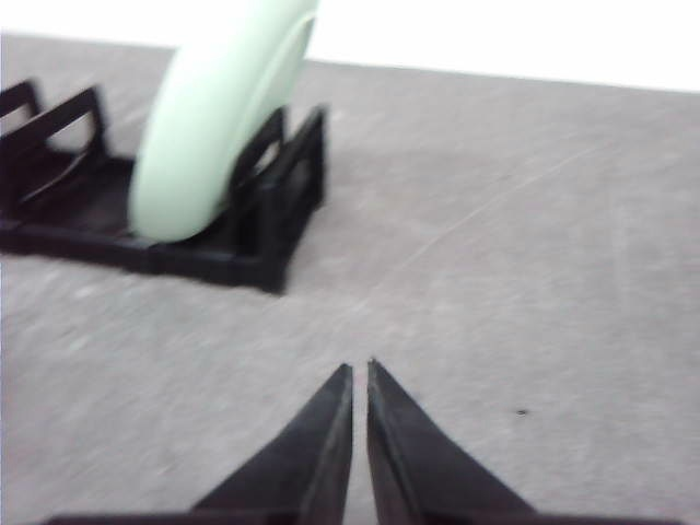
lens-to-point at (358, 189) distance:
0.411 m
point-to-point distance the point at (358, 189)–the point at (522, 350):
0.195 m
the point at (418, 187) range from camera:
0.416 m
est. distance the point at (588, 413) to the point at (418, 187):
0.228 m
